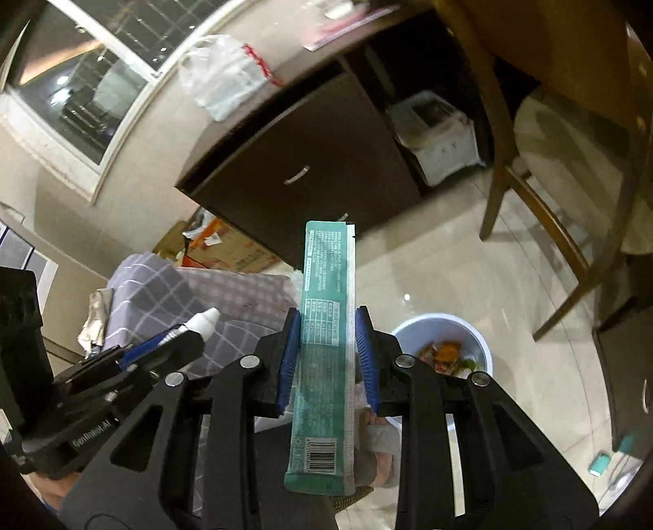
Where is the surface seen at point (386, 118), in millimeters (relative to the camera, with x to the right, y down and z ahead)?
(216, -491, 816)

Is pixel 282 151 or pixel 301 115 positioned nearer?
pixel 301 115

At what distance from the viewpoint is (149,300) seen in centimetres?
25.3

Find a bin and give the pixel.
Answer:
[443,326]

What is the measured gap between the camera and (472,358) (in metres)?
0.533

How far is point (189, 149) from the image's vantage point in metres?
0.938

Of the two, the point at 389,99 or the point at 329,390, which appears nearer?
the point at 329,390

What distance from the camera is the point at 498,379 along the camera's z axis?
1.648 ft

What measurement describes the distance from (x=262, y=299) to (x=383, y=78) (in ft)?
2.989

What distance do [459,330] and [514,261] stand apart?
361mm

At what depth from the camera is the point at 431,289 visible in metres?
0.743

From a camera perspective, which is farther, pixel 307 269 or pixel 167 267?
pixel 167 267

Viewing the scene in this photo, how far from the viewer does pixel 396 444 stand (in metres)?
0.545

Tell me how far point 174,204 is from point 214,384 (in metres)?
1.366

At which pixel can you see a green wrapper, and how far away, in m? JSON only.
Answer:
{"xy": [325, 351], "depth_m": 0.114}

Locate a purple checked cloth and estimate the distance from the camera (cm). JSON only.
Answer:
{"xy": [229, 294], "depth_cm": 40.3}

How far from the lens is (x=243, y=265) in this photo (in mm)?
1170

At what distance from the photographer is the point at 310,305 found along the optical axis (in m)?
0.128

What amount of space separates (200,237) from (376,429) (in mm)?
1028

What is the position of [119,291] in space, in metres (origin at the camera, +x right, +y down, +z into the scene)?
(-0.303, 0.058, 0.269)
